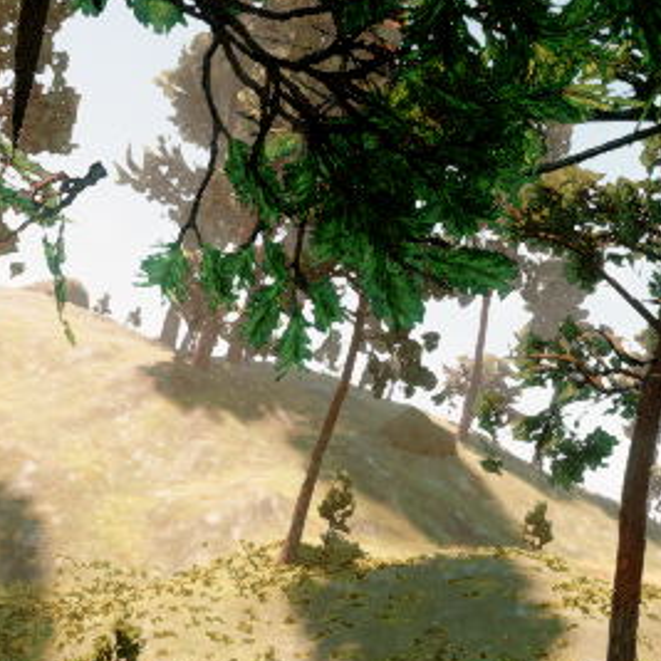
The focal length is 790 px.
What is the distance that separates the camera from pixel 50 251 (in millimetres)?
3490

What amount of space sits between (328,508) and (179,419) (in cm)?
1764

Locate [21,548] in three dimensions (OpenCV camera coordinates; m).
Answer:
(-14.47, 10.02, 36.06)

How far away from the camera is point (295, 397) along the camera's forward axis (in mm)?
63389

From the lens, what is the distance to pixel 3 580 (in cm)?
3408

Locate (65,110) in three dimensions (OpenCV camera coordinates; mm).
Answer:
(-15409, -12779, 43676)

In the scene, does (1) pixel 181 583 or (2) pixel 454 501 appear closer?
(1) pixel 181 583

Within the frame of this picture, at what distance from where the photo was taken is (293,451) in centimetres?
5296

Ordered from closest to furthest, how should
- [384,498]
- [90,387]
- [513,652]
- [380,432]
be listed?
[513,652] → [384,498] → [90,387] → [380,432]

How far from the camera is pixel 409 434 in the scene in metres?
60.7

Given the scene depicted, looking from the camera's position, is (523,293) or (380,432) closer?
(380,432)

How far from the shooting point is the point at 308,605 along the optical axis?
31.8 m

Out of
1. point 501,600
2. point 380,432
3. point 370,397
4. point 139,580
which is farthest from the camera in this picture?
point 370,397

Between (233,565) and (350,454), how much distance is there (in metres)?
22.0

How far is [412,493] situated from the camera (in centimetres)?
5312

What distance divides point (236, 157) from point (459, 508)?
175 feet

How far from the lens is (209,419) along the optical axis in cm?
5320

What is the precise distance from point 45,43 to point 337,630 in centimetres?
3286

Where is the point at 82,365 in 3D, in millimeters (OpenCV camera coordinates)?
(-18866, 2509, 58326)

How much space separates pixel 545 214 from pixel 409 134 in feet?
61.0

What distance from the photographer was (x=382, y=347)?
7805cm

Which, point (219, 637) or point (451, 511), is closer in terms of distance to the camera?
point (219, 637)

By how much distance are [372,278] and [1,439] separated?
45.9m
